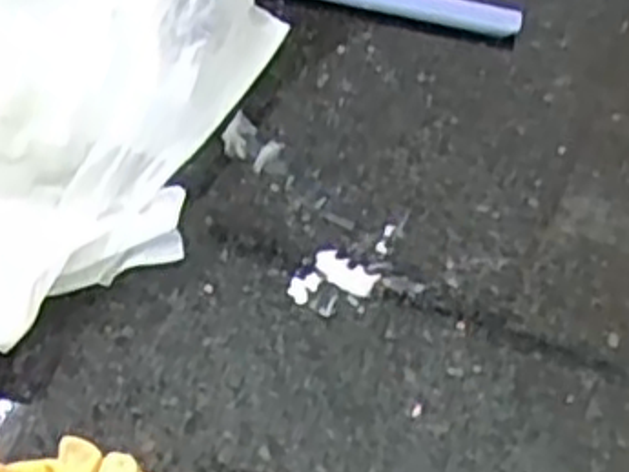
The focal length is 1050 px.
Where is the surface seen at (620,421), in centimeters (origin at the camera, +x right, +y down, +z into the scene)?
(6.0, 3.6, 21.2)

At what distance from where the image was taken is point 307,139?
9.77 inches

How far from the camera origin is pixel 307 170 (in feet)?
0.795

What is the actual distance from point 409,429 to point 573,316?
46mm

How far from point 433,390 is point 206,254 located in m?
0.055

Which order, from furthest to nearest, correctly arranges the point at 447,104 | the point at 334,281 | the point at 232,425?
1. the point at 447,104
2. the point at 334,281
3. the point at 232,425

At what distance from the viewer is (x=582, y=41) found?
278mm

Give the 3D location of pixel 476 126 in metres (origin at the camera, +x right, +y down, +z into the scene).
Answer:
(0.039, -0.027, 0.256)

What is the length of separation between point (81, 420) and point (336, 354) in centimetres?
5.2

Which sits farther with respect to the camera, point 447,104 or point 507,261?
point 447,104

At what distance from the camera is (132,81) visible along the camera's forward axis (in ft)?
0.749

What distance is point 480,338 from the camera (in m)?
0.221

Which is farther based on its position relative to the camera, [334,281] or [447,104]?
[447,104]

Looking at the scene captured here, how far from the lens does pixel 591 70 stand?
0.272 metres

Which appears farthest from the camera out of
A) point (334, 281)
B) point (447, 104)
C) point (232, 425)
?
point (447, 104)

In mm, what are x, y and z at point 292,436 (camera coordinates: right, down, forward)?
(-4, 38, 203)

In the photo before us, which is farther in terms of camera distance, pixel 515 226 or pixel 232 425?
pixel 515 226

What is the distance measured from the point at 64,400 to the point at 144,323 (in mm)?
22

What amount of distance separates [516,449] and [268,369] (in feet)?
0.164

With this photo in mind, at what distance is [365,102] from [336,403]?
0.266 ft

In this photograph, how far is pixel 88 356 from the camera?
0.683 feet

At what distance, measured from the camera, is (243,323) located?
8.51 inches

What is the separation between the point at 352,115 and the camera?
0.253 metres
